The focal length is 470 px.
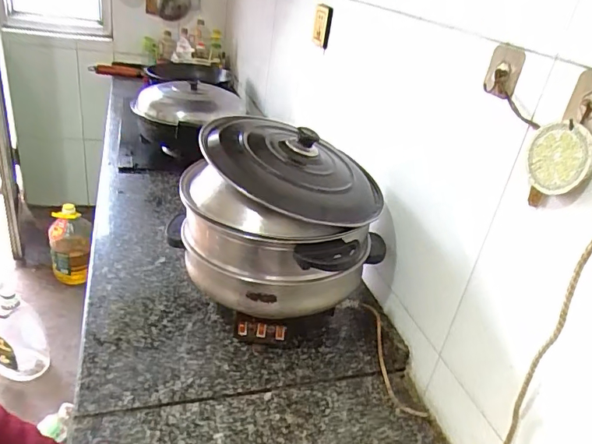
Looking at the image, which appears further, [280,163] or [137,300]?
[137,300]

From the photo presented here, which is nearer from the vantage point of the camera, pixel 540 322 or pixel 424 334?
pixel 540 322

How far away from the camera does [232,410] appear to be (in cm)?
70.3

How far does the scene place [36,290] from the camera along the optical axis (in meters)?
2.059

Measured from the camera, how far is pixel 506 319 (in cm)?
63.9

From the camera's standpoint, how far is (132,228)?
1124 millimetres

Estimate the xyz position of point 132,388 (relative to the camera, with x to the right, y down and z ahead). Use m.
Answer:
(-0.247, 0.250, 0.707)

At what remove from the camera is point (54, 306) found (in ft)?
6.484

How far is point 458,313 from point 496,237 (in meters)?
0.150

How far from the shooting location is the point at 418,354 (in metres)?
0.808

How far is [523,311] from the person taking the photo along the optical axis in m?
0.620

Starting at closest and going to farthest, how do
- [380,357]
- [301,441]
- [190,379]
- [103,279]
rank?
[301,441] < [190,379] < [380,357] < [103,279]

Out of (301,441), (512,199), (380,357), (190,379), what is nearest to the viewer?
(512,199)

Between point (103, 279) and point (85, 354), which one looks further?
point (103, 279)

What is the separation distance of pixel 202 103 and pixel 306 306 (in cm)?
96.0

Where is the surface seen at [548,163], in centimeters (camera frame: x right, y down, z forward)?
(28.5, -6.5, 51.9)

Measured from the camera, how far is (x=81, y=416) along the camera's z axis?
2.175 feet

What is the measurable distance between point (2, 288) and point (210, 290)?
1760 mm

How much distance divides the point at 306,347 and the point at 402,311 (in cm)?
18.6

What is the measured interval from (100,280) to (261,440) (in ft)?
1.551

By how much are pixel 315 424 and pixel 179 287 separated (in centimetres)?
39.8

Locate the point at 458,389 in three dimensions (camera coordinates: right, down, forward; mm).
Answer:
(253, 260, 720)

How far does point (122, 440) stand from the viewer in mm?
637
